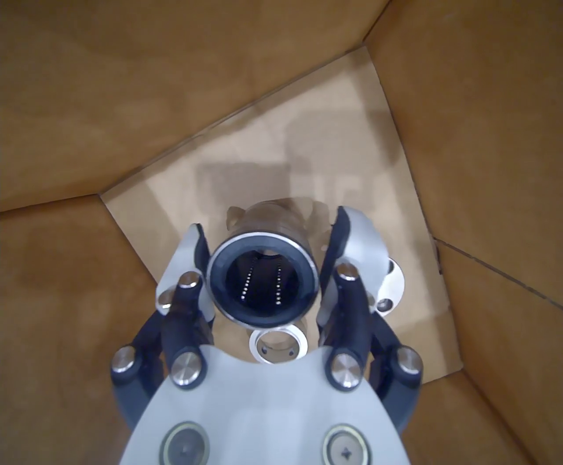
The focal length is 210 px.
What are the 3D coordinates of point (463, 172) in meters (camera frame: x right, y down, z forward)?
(0.097, -0.027, 0.101)

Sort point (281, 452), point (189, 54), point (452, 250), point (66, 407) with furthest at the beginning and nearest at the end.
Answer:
point (452, 250), point (66, 407), point (189, 54), point (281, 452)

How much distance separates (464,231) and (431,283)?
65 mm

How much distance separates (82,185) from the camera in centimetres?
12.5

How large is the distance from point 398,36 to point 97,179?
0.193 metres

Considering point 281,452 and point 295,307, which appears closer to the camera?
point 281,452

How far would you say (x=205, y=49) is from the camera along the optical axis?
69mm

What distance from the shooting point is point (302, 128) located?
0.139 meters

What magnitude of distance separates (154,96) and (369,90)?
0.126 m

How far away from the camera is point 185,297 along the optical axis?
8.2cm

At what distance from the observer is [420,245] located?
6.16 inches

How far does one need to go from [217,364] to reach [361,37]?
0.573 ft

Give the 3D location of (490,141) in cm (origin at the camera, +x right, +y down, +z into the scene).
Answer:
(9.0, -3.5, 7.8)

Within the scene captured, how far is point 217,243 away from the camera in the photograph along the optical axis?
0.539 feet

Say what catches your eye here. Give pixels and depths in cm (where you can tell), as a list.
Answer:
- metal bearing cylinder [263,276]
- small metal ring [277,346]
- box floor [281,145]: 14.2 cm

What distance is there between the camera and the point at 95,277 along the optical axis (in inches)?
5.22

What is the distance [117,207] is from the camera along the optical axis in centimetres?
16.0
